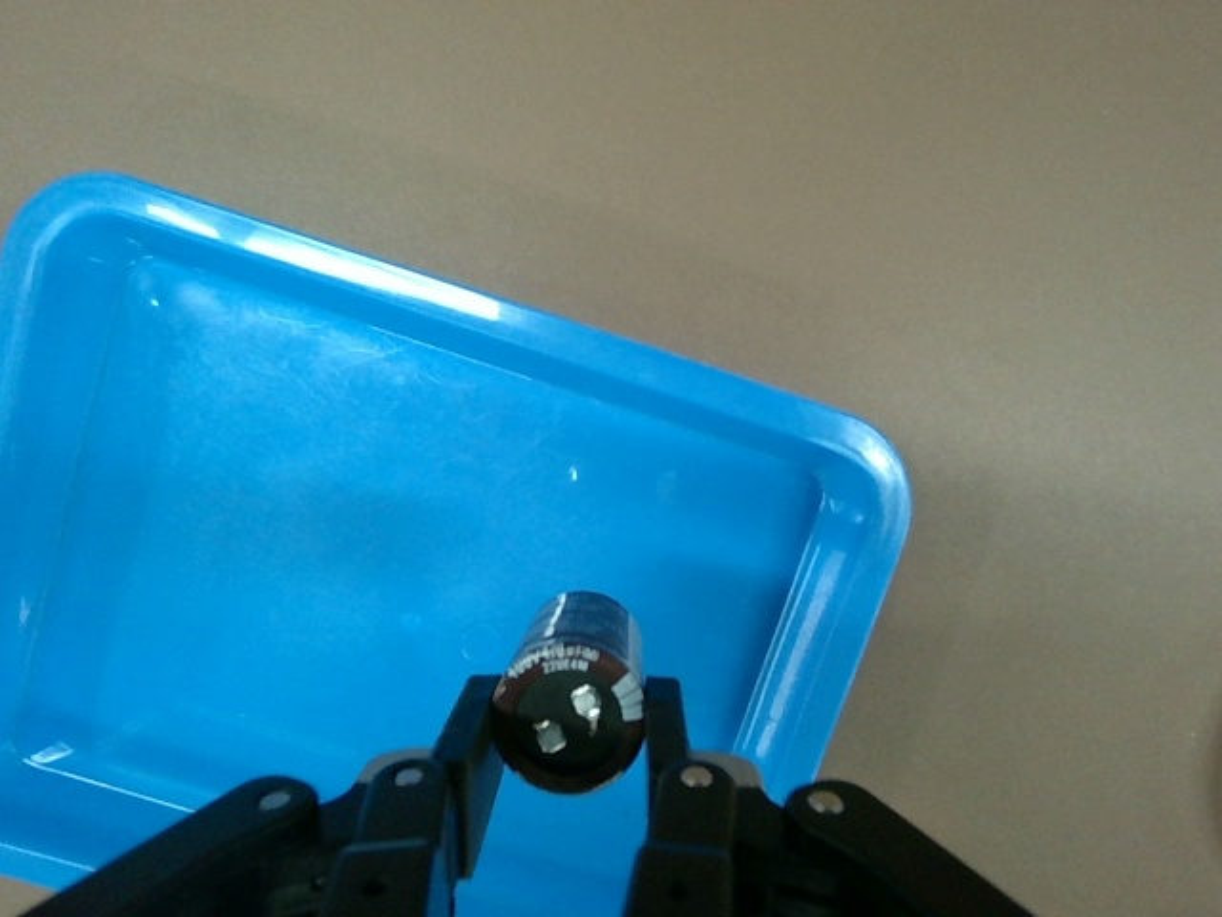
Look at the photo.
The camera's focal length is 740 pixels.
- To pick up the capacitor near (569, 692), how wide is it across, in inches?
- 1.1 in.
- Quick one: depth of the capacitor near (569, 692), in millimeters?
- 140 mm.
